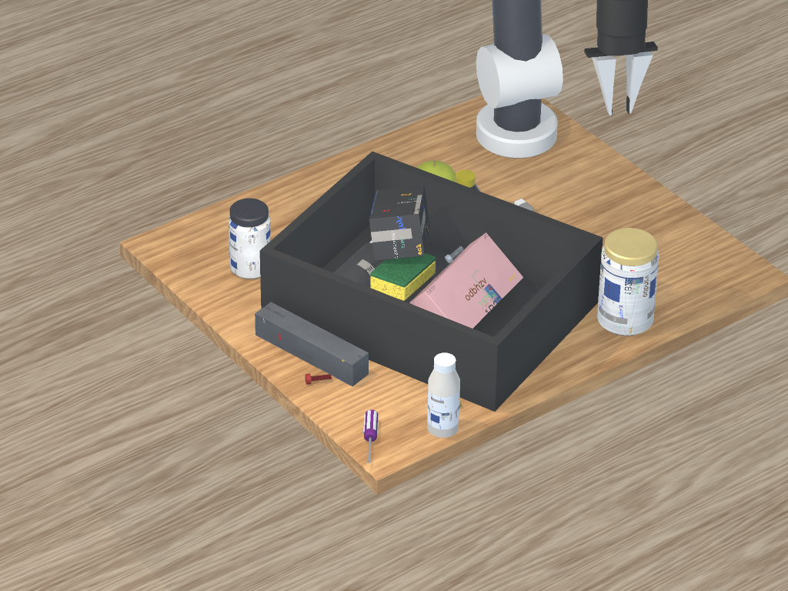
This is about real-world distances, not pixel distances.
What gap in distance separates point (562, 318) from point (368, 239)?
1.222 ft

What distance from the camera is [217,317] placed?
406.0 cm

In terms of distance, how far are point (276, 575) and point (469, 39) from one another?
178.6 centimetres

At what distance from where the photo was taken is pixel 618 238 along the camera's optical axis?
3984 mm

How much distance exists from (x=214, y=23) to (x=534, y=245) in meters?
2.331

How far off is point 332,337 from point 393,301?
0.386ft

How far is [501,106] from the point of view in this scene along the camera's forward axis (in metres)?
4.345

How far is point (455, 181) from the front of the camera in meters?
4.252

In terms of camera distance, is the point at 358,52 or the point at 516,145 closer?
the point at 516,145

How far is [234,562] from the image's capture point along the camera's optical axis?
4873mm

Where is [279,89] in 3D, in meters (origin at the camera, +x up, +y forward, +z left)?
(0.452, 6.060, 0.251)

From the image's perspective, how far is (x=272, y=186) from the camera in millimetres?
4321

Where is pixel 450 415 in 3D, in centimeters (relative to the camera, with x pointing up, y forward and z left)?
(-16.7, 382.9, -7.8)

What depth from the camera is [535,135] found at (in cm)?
437.7

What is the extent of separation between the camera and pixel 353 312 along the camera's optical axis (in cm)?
394.9

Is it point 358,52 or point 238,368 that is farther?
point 358,52

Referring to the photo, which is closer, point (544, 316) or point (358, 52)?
point (544, 316)

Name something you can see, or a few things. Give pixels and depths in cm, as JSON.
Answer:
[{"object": "sponge", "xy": [402, 275], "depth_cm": 397.7}, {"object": "box", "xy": [312, 344], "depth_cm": 394.9}]
